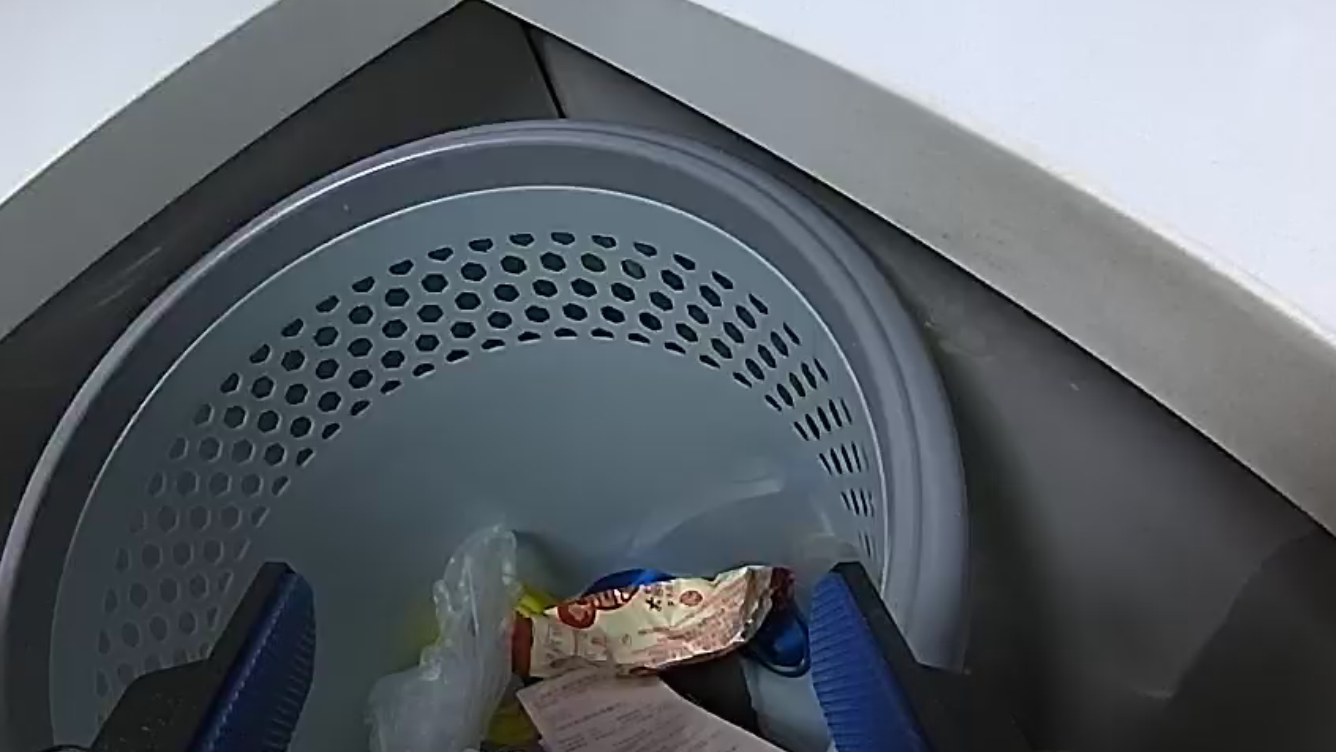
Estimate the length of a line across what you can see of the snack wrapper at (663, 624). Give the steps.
Real span ≈ 10.9 cm
Edges: (515, 646), (773, 609)
Span in pixels = √((773 - 515)² + (646 - 609)²) = 261 px
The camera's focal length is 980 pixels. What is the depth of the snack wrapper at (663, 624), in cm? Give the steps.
Depth = focal length × real span / span in pixels = 980 × 10.9 / 261 = 40.9 cm
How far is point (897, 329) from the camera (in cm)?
20.6
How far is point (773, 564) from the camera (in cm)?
38.8
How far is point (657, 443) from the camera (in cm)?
37.2
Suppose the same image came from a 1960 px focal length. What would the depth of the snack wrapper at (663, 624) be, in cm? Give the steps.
Depth = focal length × real span / span in pixels = 1960 × 10.9 / 261 = 81.9 cm
